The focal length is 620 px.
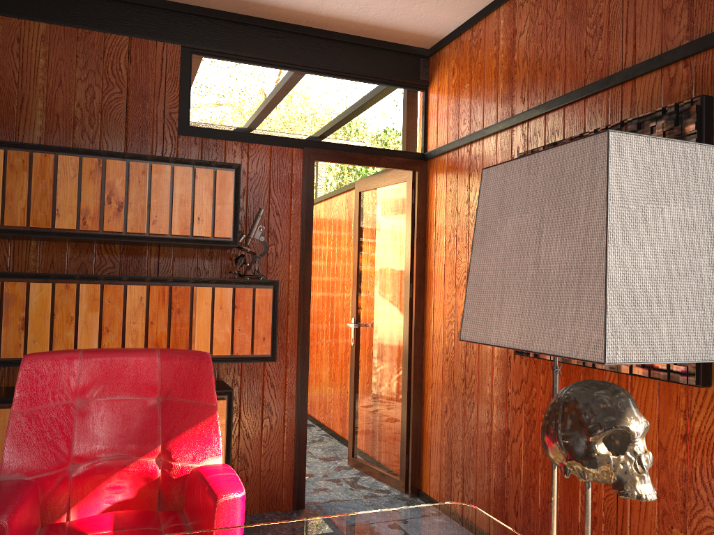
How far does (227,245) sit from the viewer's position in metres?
2.87

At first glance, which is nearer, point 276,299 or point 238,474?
point 276,299

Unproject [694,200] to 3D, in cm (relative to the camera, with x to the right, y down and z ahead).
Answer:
(42, -8, 77)

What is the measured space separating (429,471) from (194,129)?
7.29 ft

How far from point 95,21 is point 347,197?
2296 mm

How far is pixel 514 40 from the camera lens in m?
2.84

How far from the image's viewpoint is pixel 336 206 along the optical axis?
199 inches

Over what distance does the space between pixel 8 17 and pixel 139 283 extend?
54.1 inches

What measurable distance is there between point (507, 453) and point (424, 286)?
111cm

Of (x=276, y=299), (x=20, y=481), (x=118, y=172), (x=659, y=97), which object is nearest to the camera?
(x=20, y=481)

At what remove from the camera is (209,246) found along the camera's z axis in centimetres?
296

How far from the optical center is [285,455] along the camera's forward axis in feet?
10.7

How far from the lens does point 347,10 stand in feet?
10.2

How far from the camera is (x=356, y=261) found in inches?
163

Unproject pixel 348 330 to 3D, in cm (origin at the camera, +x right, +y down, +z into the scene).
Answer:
(-7, 48, 470)

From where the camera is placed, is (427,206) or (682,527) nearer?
(682,527)

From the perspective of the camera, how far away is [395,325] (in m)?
3.73

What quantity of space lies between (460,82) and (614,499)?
214cm

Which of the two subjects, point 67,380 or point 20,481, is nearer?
point 20,481

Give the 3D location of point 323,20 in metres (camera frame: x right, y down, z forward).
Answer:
(-0.17, -1.30, 3.25)

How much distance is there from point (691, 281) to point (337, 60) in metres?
2.94

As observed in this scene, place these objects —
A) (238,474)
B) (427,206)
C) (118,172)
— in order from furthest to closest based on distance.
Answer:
(427,206)
(238,474)
(118,172)

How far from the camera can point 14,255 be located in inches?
111
